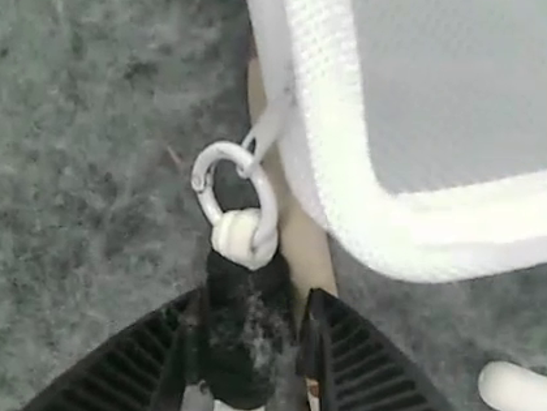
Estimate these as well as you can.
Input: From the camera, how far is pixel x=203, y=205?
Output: The camera is 13.2 cm from pixel x=203, y=205.
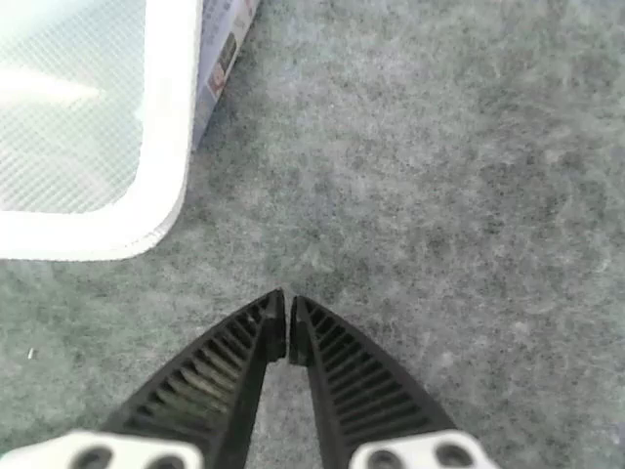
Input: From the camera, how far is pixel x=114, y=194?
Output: The camera is 14.8 cm from pixel x=114, y=194.
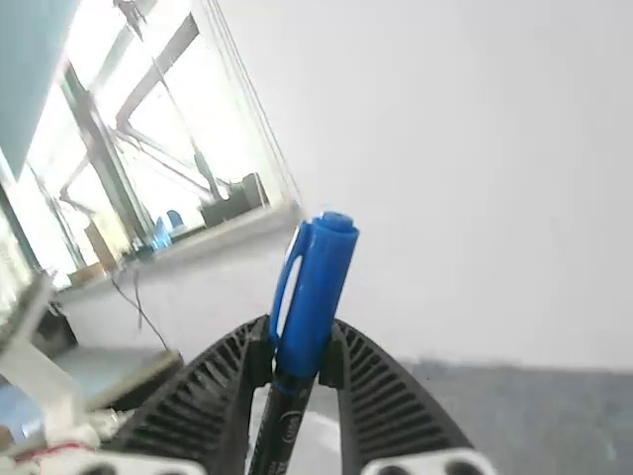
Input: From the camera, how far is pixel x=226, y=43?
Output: The camera is 74.0 cm from pixel x=226, y=43.
